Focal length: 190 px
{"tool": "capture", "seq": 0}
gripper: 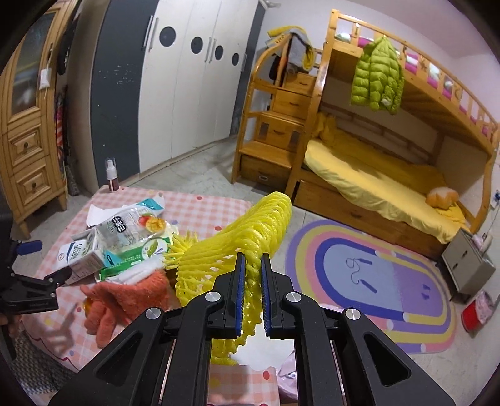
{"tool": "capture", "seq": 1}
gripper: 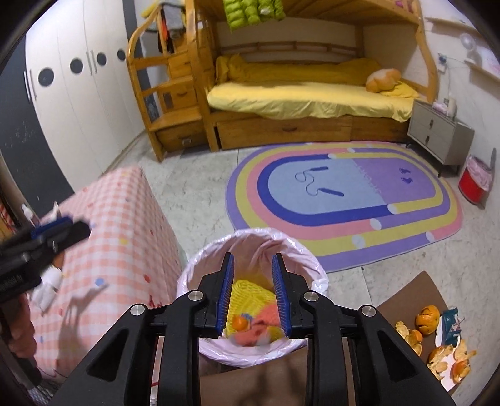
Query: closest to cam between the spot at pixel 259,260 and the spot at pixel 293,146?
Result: the spot at pixel 259,260
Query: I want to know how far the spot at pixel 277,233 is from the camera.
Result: 0.388 meters
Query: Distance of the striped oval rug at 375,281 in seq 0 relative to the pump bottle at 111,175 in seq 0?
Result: 1.294 meters
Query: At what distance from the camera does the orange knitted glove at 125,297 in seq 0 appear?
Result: 0.177 meters
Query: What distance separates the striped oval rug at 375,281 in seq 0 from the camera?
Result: 0.896 meters
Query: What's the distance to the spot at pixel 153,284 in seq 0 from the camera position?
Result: 0.205 meters
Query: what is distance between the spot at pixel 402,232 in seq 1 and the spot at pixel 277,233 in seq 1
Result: 0.644 meters
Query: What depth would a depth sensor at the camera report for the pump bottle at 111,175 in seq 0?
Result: 0.415 meters
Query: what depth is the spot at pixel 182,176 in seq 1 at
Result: 1.122 meters
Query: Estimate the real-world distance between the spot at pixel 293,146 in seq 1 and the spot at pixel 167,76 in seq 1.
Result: 2.092 meters
